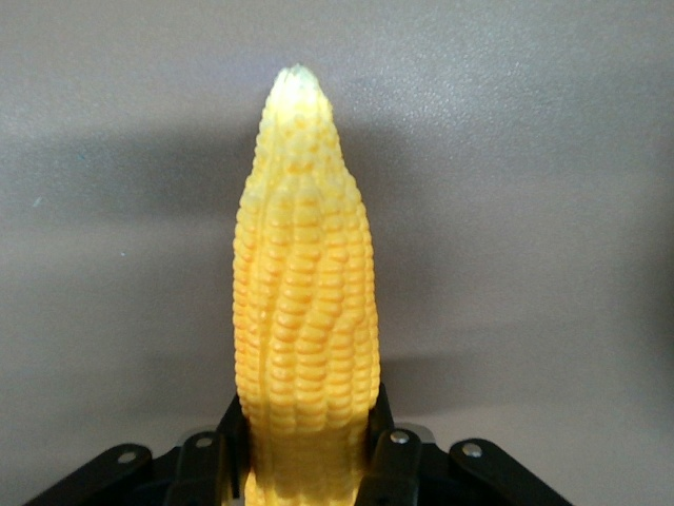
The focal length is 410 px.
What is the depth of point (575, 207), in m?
0.138
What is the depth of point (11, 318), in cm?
15.2
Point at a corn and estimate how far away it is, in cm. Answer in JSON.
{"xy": [305, 310], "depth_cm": 11.6}
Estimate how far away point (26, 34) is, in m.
0.124
